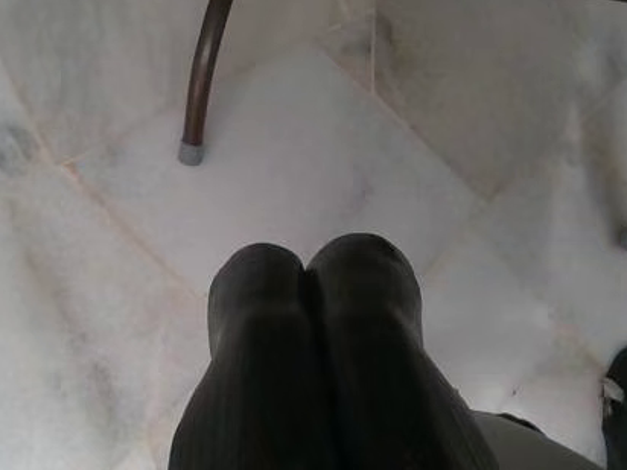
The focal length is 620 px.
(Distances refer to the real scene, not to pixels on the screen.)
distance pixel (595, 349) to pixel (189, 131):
46.6 cm
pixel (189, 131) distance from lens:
62.2 cm
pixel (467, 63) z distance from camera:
67.6 cm
